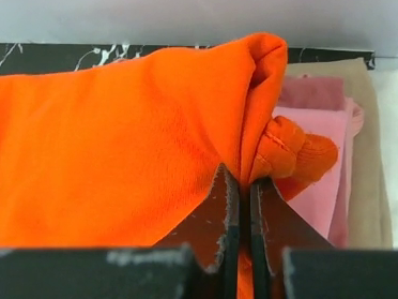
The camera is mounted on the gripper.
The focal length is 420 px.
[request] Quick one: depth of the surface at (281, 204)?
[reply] About 10.4 cm from the camera.
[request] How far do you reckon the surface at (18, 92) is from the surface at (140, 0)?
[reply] I'd say 10.4 cm.
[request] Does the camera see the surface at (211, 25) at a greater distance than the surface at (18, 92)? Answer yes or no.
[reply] Yes
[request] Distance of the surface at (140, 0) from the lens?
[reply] It's roughly 30.4 cm from the lens.
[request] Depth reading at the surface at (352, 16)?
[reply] I'd estimate 29.2 cm.
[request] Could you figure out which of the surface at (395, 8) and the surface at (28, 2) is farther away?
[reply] I'd go with the surface at (28, 2).
